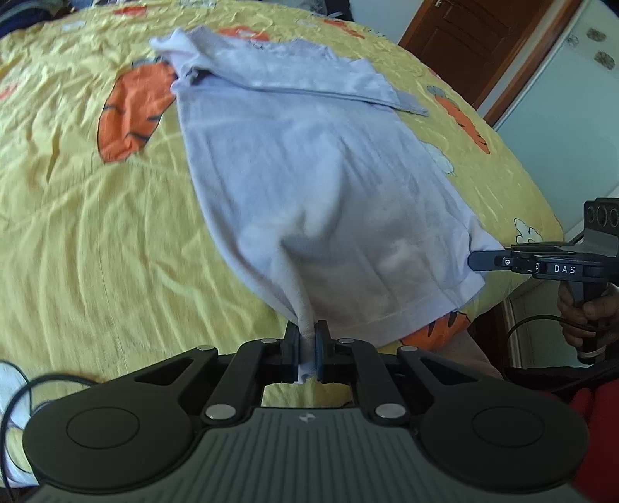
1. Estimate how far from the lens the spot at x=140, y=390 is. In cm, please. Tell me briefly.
In this image, the depth of the spot at x=140, y=390 is roughly 6.2 centimeters.
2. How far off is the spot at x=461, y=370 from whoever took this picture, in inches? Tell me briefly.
In camera coordinates, the spot at x=461, y=370 has a depth of 2.9 inches.
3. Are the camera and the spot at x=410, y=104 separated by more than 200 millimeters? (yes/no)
Yes.
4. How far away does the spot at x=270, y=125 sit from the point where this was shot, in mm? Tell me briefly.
The spot at x=270, y=125 lies at roughly 254 millimeters from the camera.
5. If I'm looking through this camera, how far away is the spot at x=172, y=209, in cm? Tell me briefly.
Measured from the camera, the spot at x=172, y=209 is 18.0 centimeters away.
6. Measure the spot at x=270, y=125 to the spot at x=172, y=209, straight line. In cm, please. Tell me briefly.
Measured in 3D, the distance from the spot at x=270, y=125 to the spot at x=172, y=209 is 13.2 centimeters.
